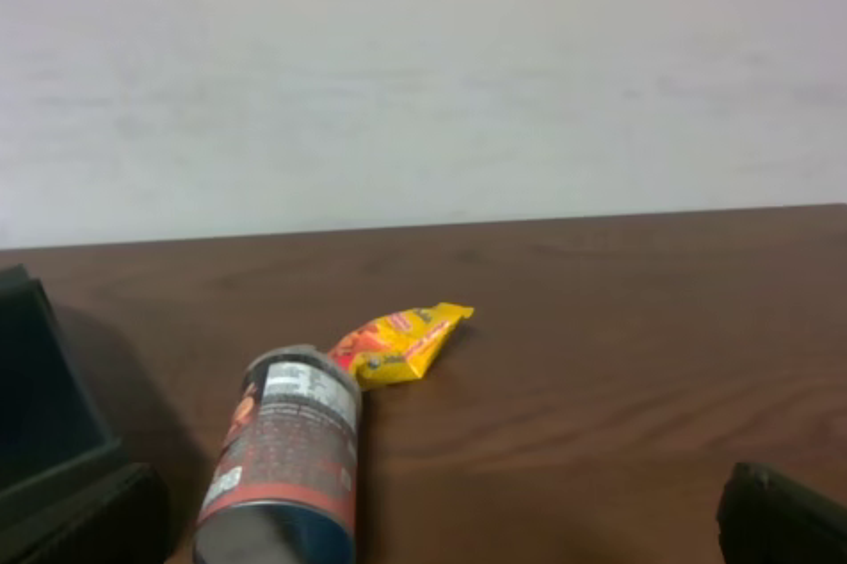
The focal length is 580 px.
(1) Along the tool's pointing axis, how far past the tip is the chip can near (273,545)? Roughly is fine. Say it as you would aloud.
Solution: Ninety-seven millimetres.
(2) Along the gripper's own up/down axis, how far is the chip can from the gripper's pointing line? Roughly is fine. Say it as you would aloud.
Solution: Down: one hundred seventeen millimetres.
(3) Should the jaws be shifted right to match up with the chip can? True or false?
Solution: False.
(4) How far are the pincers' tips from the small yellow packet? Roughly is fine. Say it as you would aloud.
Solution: Two hundred eighty-three millimetres.
